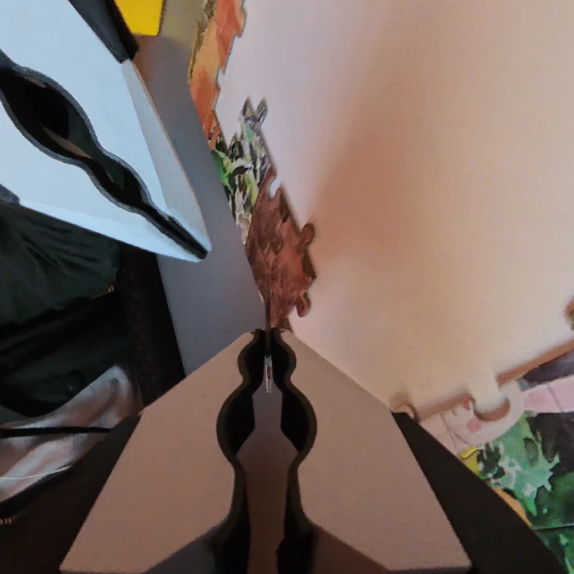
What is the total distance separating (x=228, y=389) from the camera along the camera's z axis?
0.326ft

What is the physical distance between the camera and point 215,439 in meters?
0.083

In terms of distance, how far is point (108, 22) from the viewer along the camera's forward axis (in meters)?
0.142

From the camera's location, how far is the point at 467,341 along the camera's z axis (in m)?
0.116

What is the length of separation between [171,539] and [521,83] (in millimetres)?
118

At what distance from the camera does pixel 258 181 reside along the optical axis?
218 mm

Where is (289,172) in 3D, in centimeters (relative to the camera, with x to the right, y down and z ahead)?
(-0.1, -4.4, 19.3)

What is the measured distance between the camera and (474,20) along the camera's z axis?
0.119m

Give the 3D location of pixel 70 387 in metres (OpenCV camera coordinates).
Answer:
(-0.240, 0.117, 0.447)

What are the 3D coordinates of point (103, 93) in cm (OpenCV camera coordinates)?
(-5.8, -5.7, 14.6)

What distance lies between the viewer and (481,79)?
0.384ft

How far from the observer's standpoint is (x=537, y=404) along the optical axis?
9.9 cm

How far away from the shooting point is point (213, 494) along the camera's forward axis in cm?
6.9
